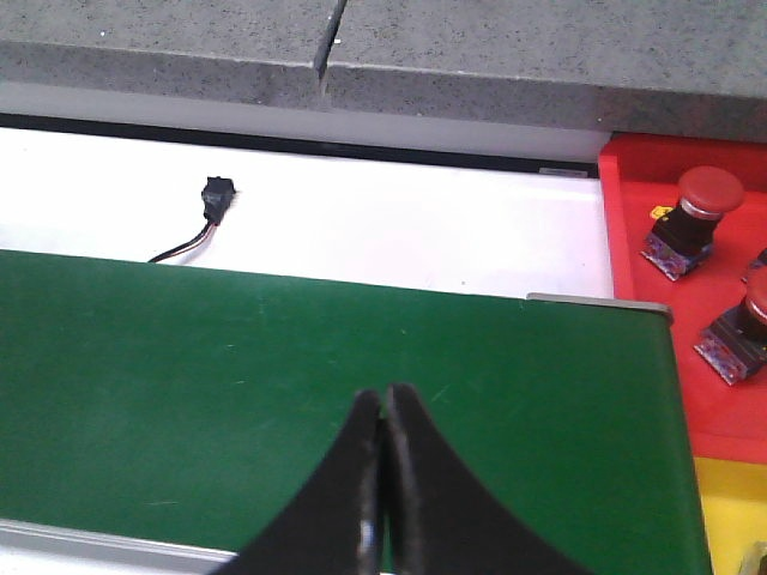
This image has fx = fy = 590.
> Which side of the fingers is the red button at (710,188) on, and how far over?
right 0.197 metres
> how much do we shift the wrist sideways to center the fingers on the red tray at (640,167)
right 0.196 metres
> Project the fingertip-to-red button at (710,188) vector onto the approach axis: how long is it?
0.263 metres
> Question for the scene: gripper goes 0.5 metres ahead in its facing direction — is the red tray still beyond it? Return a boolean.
false
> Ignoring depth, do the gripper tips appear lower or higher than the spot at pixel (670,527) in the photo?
higher
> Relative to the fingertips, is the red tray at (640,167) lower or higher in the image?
higher
